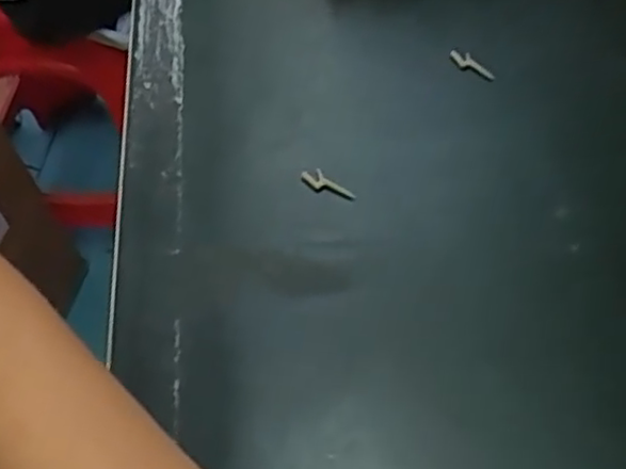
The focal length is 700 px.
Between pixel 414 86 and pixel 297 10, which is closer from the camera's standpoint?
pixel 414 86

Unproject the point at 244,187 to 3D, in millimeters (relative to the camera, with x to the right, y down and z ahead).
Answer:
(-34, -24, 350)

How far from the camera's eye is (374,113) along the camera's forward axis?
0.38m

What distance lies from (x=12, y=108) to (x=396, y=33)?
46.18 inches

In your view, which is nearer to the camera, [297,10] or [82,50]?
[297,10]

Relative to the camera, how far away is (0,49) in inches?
36.87

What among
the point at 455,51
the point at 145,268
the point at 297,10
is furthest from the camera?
the point at 297,10

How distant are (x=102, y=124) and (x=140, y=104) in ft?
3.46

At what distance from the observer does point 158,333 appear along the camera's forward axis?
0.30m

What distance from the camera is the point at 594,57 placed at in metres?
0.39

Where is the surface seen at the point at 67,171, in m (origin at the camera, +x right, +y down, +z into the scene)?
(-0.490, -0.127, 1.404)

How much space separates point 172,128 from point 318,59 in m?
0.09

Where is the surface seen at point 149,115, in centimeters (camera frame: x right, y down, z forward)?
(-8.7, -6.4, 37.5)

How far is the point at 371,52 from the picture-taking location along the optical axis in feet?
1.32

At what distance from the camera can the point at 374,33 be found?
409mm

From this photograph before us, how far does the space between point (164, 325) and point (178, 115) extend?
0.13 m

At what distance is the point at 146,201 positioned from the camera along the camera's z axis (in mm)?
341

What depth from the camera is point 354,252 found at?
0.32m

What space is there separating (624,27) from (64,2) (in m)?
0.70

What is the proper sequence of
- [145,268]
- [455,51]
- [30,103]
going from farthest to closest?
1. [30,103]
2. [455,51]
3. [145,268]

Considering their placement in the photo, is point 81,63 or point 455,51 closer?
point 455,51

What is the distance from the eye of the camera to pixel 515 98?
1.237 feet

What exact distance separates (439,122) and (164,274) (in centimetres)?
16.7
